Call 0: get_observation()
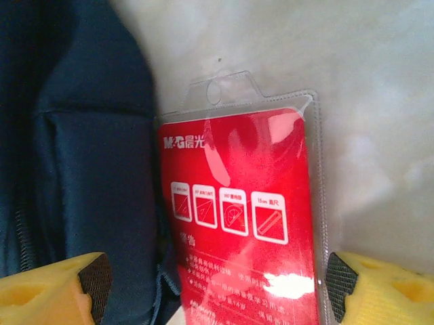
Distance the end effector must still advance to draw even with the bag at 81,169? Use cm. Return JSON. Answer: {"result_cm": 2.1}
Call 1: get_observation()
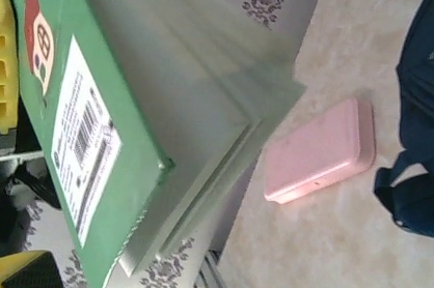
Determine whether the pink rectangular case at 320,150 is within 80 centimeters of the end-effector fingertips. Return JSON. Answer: {"result": true}
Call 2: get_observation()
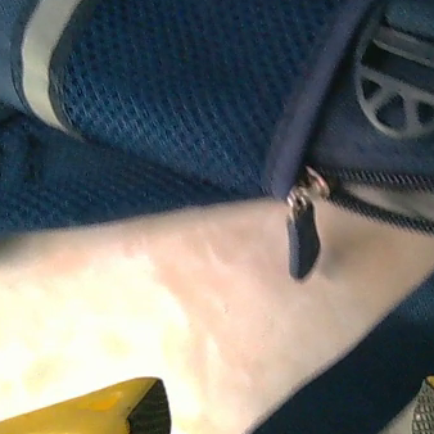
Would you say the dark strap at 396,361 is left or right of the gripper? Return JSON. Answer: {"result": "right"}
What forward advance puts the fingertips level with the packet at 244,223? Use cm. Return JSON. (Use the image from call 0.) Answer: {"result_cm": 1.7}
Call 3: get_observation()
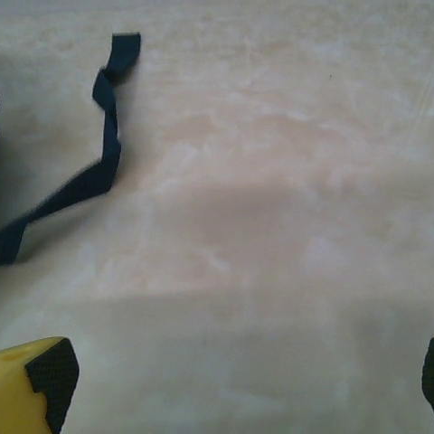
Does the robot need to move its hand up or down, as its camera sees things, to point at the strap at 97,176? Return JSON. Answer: {"result": "up"}
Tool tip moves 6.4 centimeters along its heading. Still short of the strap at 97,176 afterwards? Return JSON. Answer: {"result": true}
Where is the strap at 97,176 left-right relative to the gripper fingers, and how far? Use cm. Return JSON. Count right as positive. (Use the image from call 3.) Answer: {"right_cm": -8.2}
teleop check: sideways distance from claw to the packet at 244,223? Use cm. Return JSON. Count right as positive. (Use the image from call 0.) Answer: {"right_cm": 1.0}
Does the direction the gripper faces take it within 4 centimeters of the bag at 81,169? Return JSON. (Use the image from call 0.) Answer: {"result": false}
